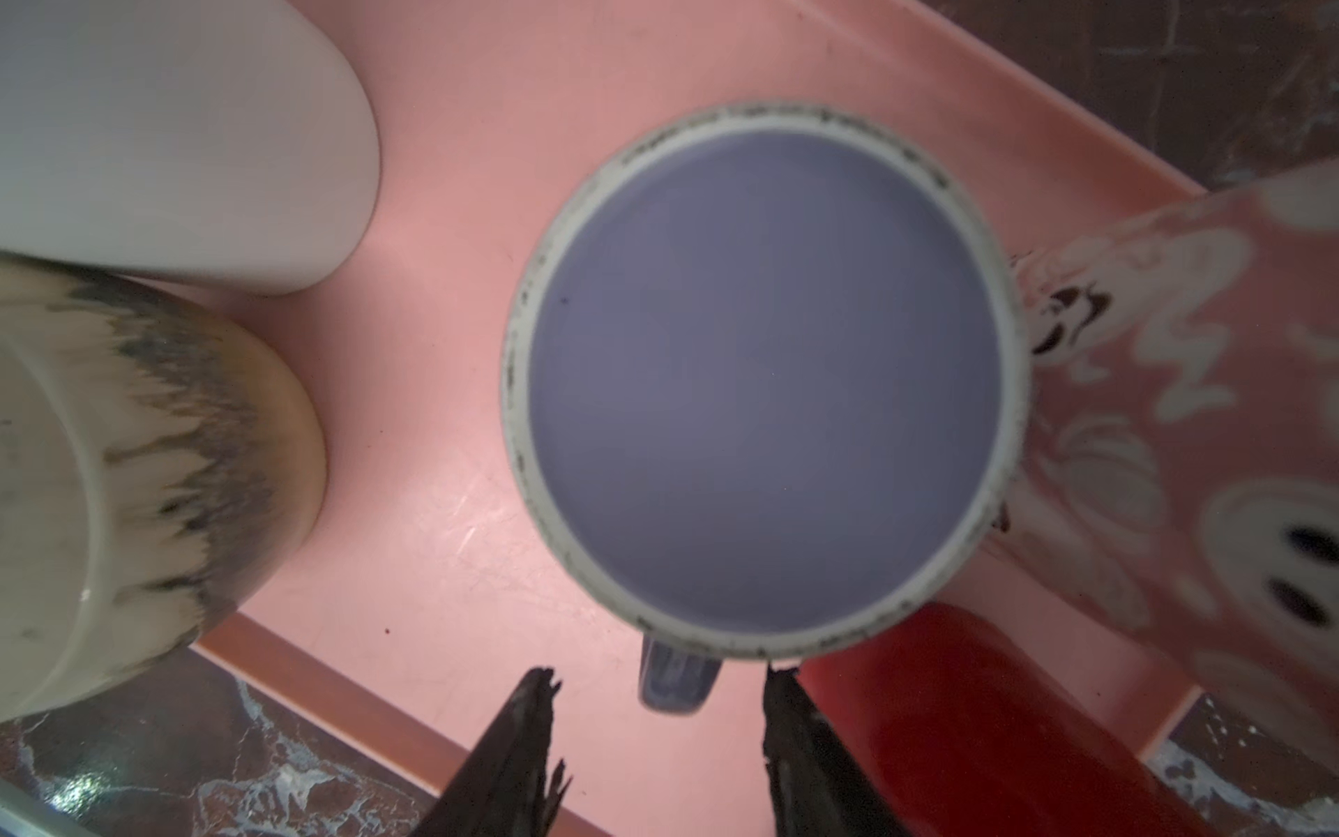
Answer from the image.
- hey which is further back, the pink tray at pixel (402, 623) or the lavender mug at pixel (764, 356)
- The pink tray.
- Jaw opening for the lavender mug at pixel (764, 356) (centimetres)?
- 7.4 cm.
